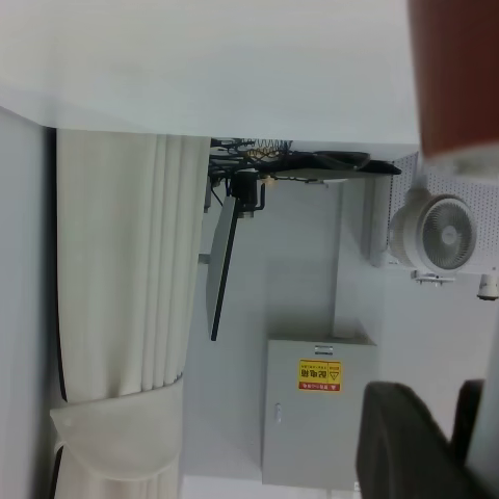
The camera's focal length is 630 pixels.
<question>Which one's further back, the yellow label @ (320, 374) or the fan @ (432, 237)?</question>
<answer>yellow label</answer>
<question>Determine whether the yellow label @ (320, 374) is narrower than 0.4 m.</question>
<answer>Yes</answer>
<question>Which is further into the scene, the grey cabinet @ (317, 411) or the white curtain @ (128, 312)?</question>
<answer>grey cabinet</answer>
